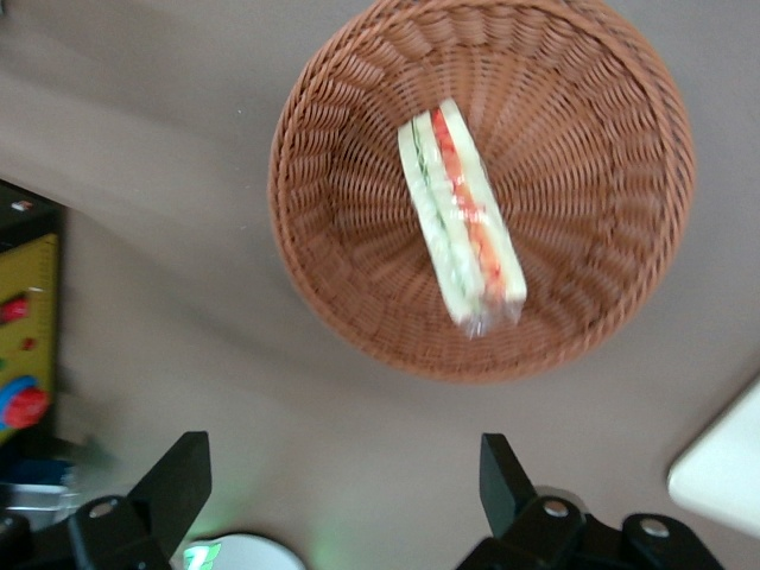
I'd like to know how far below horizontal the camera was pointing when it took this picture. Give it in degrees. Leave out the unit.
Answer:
63
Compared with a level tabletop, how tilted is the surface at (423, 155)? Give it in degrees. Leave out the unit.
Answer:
46
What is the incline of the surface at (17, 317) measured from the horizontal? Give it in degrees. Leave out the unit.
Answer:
89
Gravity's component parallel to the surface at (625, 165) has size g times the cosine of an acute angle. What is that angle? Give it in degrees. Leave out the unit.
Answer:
29
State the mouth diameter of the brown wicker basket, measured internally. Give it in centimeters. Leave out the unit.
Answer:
27.6
